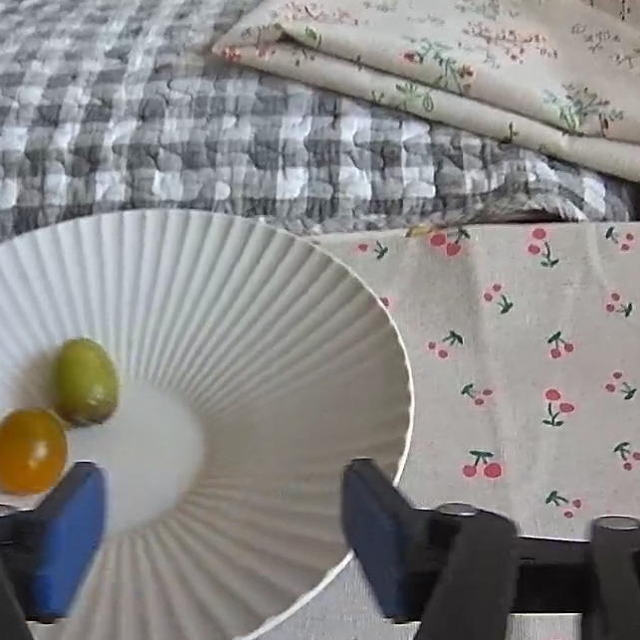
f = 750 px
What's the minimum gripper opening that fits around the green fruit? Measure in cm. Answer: ~2.5cm.
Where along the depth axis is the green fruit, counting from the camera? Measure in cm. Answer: ~27.5cm.
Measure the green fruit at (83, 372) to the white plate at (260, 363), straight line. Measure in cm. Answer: ~6.7cm.
